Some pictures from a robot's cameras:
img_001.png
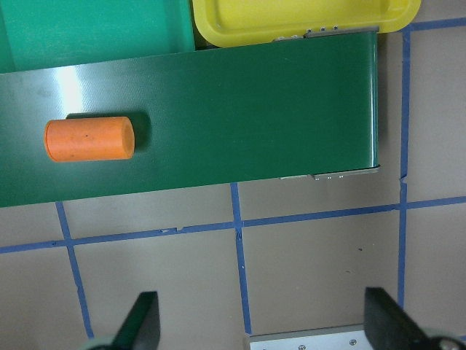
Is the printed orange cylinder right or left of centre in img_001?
Left.

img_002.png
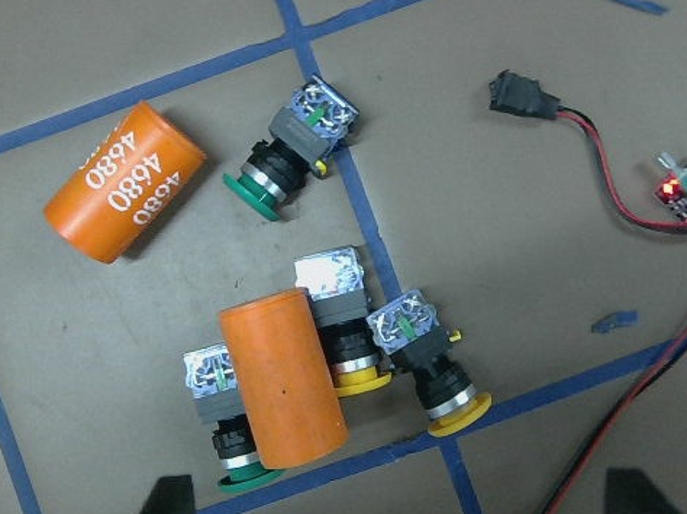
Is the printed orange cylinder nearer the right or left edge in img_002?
Left.

